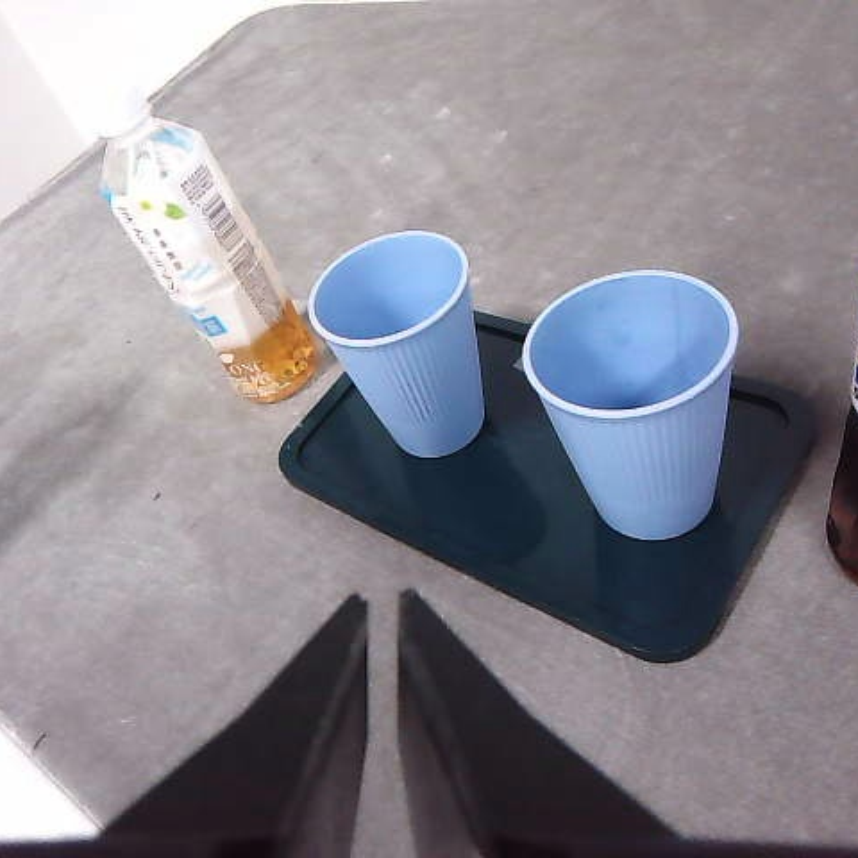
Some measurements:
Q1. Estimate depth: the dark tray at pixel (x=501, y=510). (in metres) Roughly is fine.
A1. Somewhere near 0.42 metres.

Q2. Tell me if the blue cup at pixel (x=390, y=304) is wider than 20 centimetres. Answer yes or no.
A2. No

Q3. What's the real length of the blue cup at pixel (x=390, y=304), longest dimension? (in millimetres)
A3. It's 120 millimetres long.

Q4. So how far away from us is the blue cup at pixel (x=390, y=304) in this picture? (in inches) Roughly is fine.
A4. Roughly 17 inches from the viewpoint.

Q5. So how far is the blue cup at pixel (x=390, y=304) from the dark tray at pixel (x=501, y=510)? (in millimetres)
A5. About 127 millimetres apart.

